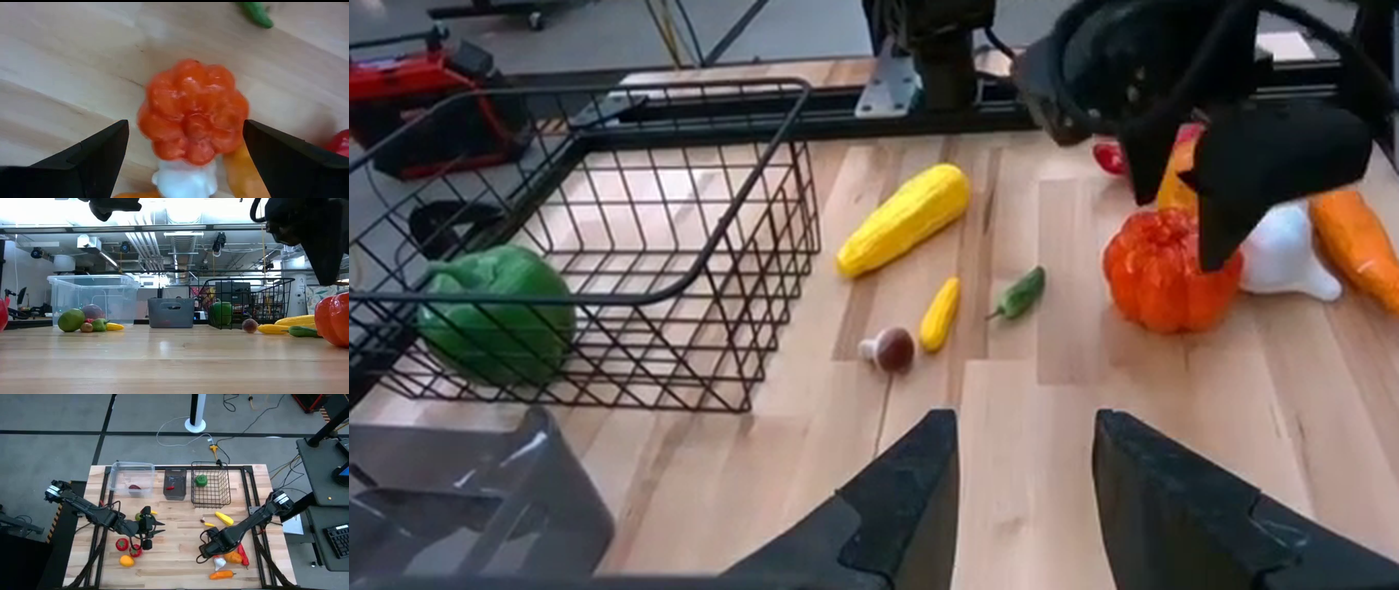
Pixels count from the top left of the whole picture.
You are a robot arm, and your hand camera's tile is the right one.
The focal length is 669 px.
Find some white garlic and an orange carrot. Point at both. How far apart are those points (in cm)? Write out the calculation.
White garlic: pixel (1289, 254), depth ≈ 39.9 cm
Orange carrot: pixel (1372, 259), depth ≈ 39.9 cm
Gap across the image ≈ 5.1 cm
Depth gap = 39.9 - 39.9 = 0.0 cm
Distance = √(gap across the image² + depth gap²) = √(5.1² + 0.0²) = 5.1 cm
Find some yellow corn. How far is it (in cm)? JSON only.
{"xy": [902, 217], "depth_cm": 48.0}
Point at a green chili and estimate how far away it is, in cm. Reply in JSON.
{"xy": [1017, 293], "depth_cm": 43.3}
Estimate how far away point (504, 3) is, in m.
3.374
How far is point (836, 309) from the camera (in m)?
0.458
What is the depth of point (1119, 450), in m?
0.089
